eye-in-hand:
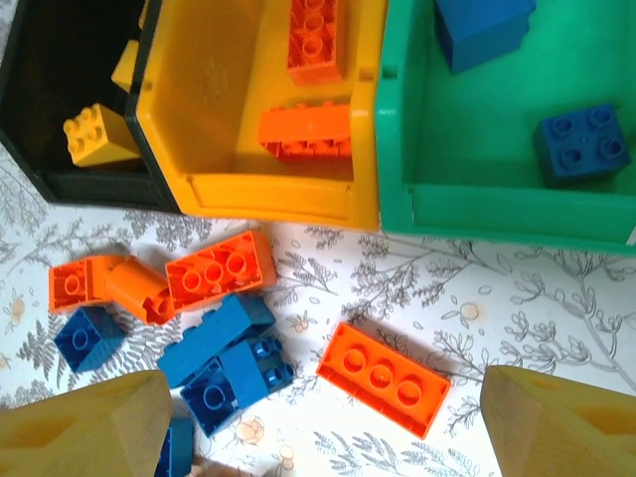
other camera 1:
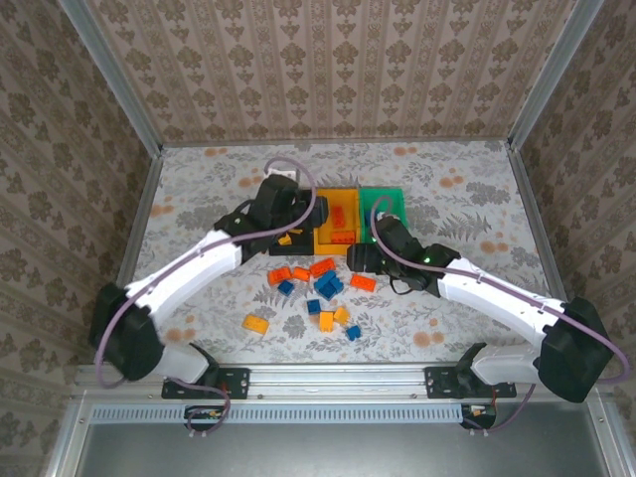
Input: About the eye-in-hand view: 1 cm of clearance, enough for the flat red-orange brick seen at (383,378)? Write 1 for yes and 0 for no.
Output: 0
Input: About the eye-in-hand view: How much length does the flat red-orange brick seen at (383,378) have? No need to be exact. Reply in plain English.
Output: About 6 cm.
